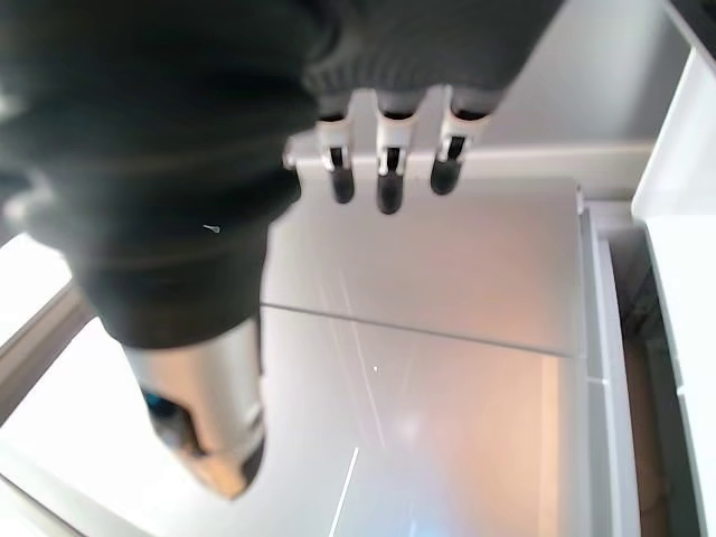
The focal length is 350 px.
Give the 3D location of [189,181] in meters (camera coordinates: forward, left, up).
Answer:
(0.063, 0.027, 0.018)

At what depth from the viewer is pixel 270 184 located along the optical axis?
7.0 cm

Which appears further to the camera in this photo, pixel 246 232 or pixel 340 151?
pixel 340 151

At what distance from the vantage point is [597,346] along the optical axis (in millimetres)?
569

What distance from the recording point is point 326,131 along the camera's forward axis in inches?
6.15

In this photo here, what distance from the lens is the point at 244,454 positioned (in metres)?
0.098

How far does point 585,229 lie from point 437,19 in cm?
86.0

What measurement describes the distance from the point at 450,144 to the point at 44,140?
148 mm

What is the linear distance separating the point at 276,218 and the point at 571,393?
22.45 inches

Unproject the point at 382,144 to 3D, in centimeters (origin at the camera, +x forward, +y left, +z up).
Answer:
(17.9, -2.1, 7.1)

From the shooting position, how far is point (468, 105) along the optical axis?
0.142 metres

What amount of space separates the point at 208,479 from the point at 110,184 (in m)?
0.080

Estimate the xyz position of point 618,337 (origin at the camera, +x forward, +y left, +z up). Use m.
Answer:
(0.609, -0.476, -0.089)

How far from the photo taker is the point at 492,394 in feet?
1.728

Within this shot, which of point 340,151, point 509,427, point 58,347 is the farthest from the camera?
point 58,347

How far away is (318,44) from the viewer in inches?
2.38

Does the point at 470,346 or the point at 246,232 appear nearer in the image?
the point at 246,232

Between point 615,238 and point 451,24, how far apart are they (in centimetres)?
91.7

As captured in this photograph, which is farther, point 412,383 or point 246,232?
point 412,383

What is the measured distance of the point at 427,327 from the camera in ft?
2.092

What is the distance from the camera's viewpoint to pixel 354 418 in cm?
55.1

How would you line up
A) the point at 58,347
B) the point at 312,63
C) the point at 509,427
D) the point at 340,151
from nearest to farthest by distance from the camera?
the point at 312,63
the point at 340,151
the point at 509,427
the point at 58,347

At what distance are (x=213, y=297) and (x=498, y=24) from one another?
0.267ft
